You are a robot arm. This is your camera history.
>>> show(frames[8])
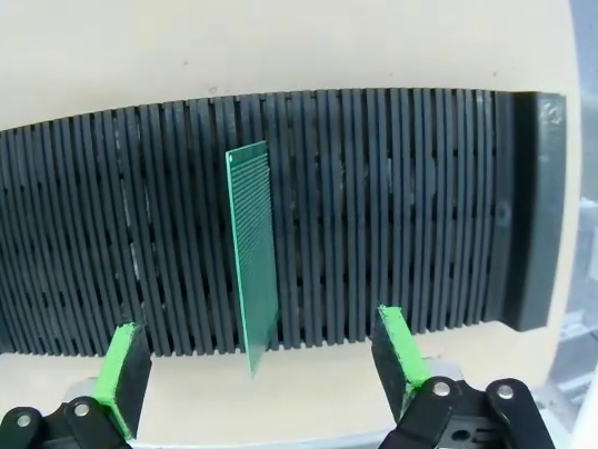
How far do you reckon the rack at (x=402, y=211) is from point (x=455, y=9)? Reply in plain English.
Straight line: 15.7 cm.
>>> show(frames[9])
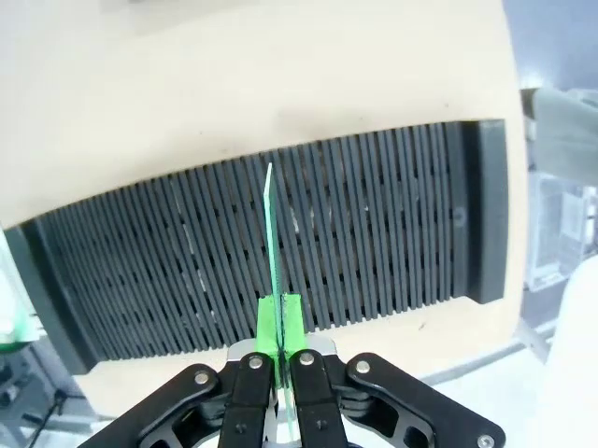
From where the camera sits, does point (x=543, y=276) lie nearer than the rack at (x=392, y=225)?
no
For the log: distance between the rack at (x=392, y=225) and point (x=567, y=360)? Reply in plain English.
The distance is about 48.5 cm.
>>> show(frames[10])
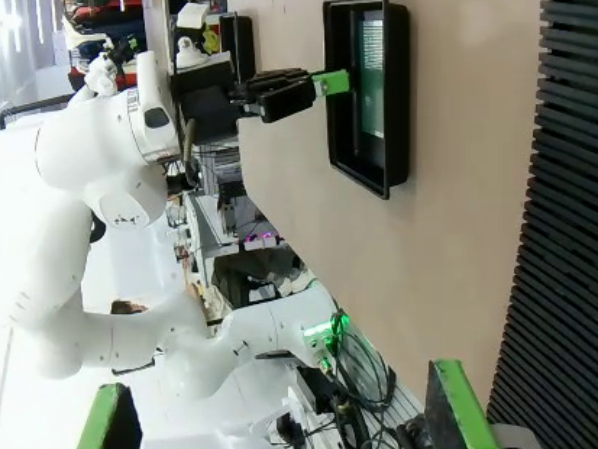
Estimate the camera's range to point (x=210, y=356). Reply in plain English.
Close to 106.9 cm.
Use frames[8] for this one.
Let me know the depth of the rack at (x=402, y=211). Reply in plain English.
About 26.4 cm from the camera.
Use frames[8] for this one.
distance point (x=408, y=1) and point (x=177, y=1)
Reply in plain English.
Best guess: 16.1 cm.
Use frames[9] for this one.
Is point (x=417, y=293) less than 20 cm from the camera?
no
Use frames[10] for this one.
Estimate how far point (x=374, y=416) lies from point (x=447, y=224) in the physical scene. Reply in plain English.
Roughly 71.2 cm.
